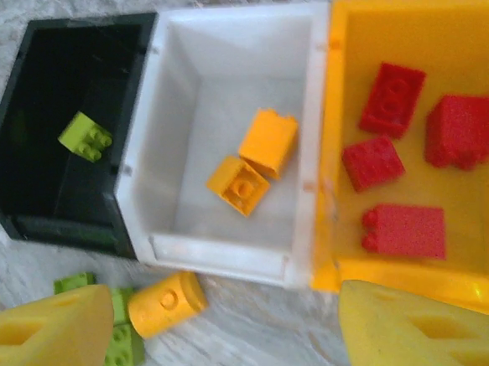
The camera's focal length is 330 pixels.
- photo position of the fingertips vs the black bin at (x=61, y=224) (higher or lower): lower
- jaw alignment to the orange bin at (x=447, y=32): right: 5.6 inches / up: 2.6 inches
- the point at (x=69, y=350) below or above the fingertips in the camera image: below
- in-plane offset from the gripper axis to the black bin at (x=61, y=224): left: 4.8 inches / down: 2.7 inches
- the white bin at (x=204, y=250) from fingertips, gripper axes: left: 0.5 inches / down: 2.6 inches / forward: 4.2 inches
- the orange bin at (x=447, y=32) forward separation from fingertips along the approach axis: 6.1 inches
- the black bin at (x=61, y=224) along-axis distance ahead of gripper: 5.5 inches
